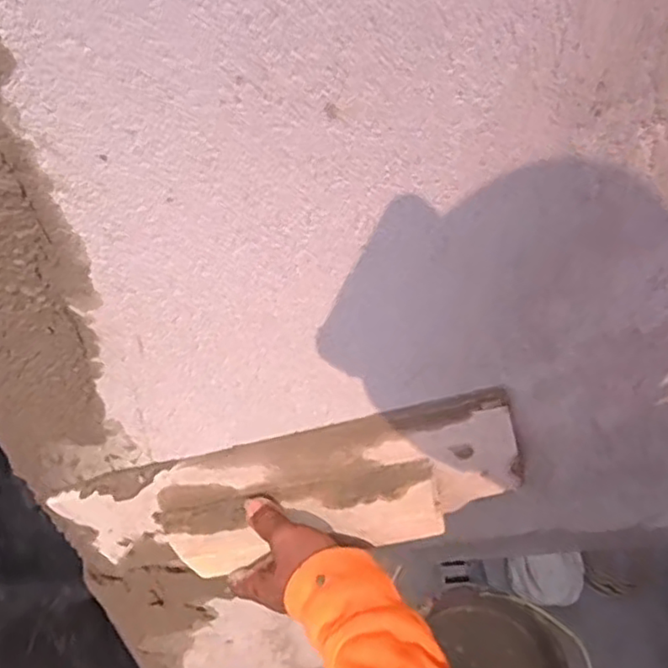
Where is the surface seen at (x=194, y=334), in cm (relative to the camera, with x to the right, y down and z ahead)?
(-9.2, 0.0, 43.1)

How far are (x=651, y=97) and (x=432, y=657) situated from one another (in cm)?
36.6

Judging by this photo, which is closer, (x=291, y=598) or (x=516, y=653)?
(x=291, y=598)

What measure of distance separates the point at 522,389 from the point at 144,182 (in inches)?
13.29

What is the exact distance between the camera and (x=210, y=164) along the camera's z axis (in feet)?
1.077

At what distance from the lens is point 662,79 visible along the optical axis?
310 mm

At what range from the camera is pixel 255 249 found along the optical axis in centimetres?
37.8

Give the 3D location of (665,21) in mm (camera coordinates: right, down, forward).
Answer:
(145, -137, 286)

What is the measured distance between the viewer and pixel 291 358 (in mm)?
466

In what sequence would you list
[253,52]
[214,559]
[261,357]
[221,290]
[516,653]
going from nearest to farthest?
[253,52], [221,290], [261,357], [214,559], [516,653]

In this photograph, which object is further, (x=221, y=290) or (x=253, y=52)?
(x=221, y=290)

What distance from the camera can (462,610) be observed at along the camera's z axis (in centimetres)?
115.4

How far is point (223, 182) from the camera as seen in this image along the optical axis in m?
0.338

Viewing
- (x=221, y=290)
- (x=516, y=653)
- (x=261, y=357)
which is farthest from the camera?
(x=516, y=653)

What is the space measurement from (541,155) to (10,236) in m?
0.286

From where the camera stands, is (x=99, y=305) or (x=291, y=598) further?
(x=291, y=598)

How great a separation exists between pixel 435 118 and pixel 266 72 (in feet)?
0.278

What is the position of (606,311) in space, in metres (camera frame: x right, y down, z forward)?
(0.188, -0.015, 0.450)

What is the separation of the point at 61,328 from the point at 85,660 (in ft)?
5.208

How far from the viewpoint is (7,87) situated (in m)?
0.288

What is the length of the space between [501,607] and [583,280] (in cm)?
90.5

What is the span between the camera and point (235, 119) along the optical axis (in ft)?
1.014

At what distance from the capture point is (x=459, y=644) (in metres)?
1.138
